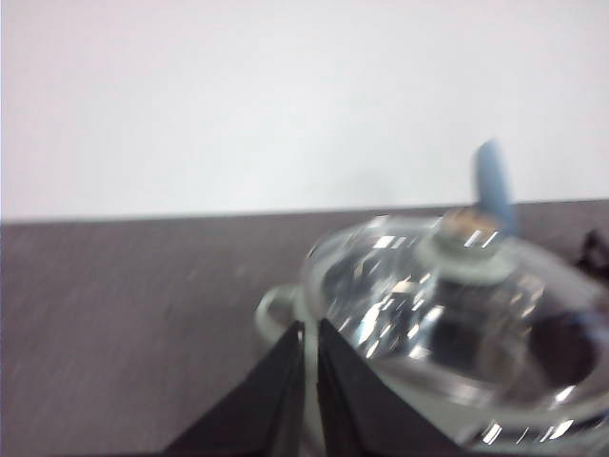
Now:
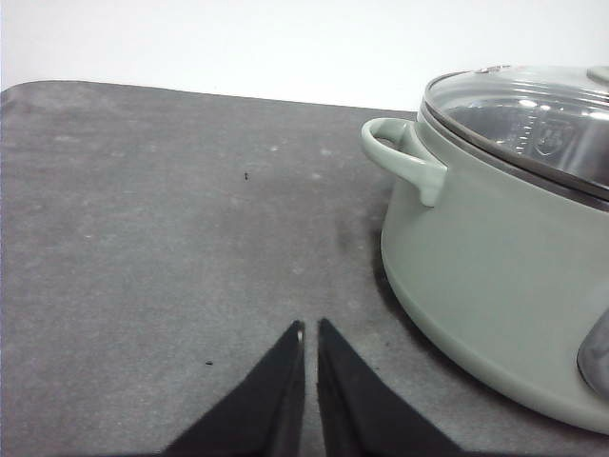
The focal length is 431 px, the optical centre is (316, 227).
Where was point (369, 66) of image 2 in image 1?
[271, 180]
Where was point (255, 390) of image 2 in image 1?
on the gripper
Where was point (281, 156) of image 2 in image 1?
[199, 283]
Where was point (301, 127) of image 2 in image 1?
[215, 245]
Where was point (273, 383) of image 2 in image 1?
on the gripper
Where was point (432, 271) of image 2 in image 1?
hidden
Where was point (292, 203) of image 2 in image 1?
[213, 335]
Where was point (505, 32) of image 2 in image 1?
[379, 144]
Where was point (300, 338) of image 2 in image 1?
on the gripper
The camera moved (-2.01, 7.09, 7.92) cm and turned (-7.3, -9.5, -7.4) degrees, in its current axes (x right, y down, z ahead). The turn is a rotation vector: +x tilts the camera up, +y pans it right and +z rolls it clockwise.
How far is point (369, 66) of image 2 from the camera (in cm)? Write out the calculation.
Match in image 1: (271, 180)
Lens distortion: small
Without the rotation = (271, 180) rotated by (7.3, 9.5, 7.4) degrees = (353, 123)
Disparity in y = 123 - 66 = 57 px
Pixels from centre = 123 - 227 = -104 px
Depth = (focal length · move down - pixels from centre · move ahead) / disparity = (431 · 7.09 - (-104) · 7.92) / 57 = (3055.79 - (-823.68)) / 57 = 3879.47 / 57 = 68.1 cm
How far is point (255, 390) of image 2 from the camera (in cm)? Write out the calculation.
Match in image 1: it moves with the camera, so can't triangulate
Depth ≈ 8.8 cm
